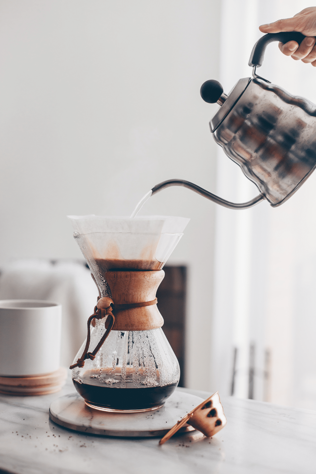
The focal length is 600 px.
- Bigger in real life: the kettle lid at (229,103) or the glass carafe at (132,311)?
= glass carafe
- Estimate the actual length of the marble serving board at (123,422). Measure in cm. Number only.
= 17.2
